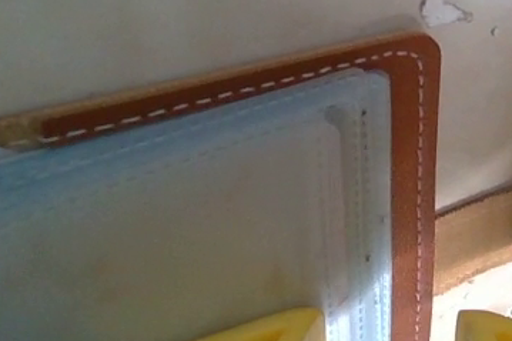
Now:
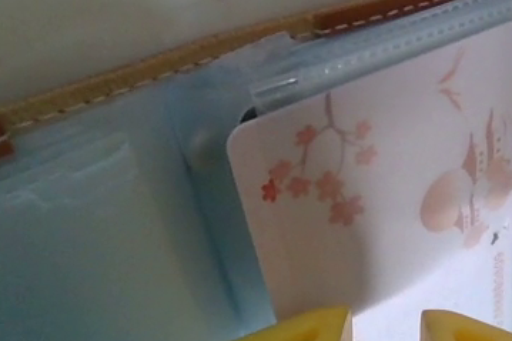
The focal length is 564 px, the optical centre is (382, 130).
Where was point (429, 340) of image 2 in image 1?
on the gripper
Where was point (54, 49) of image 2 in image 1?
out of view
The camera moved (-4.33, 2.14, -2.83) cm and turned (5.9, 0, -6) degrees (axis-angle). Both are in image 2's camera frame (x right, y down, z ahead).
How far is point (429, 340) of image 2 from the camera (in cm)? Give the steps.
Match in image 1: it moves with the camera, so can't triangulate
Depth by eye ≈ 7.8 cm
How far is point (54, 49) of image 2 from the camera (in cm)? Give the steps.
Match in image 1: out of view, so can't triangulate
Depth by eye ≈ 7.0 cm
